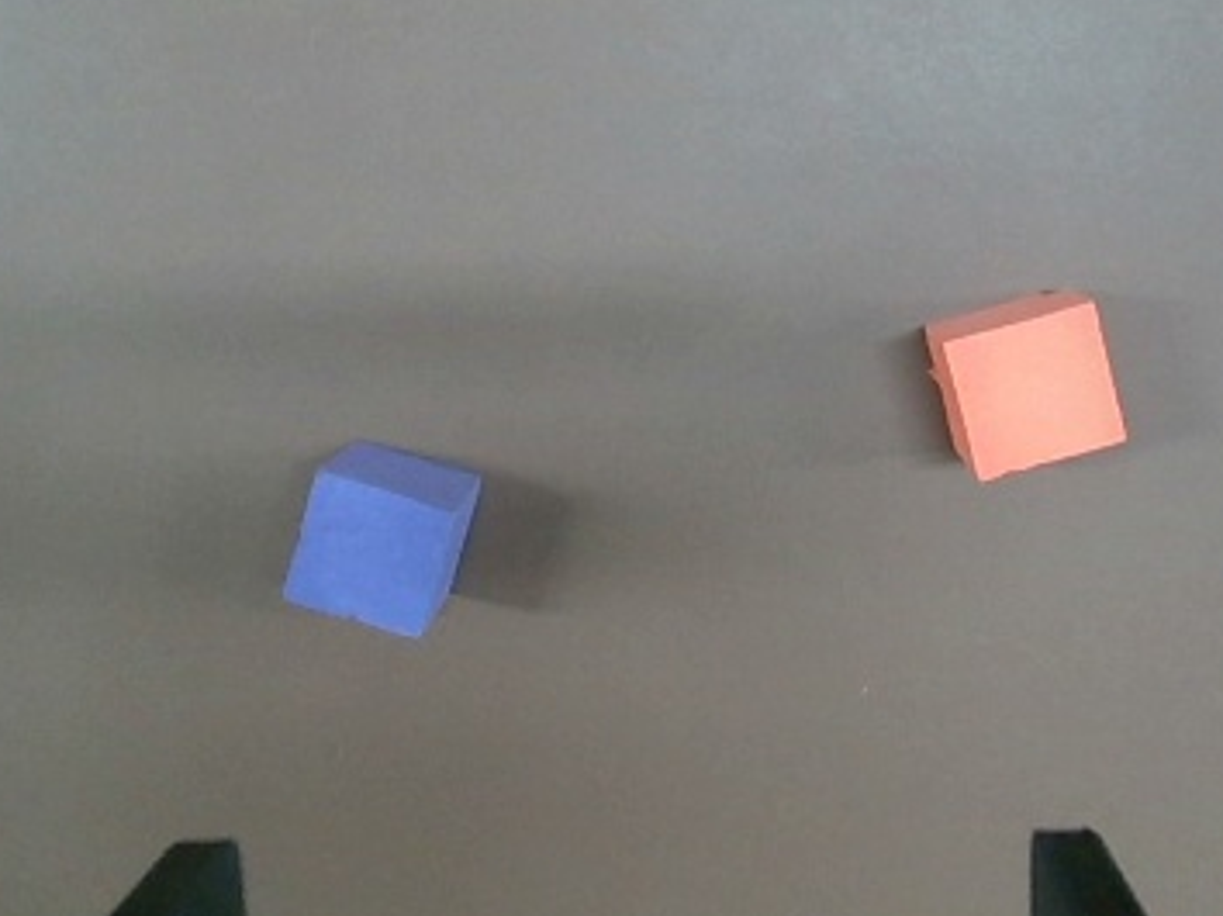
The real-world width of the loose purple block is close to 6.6cm.
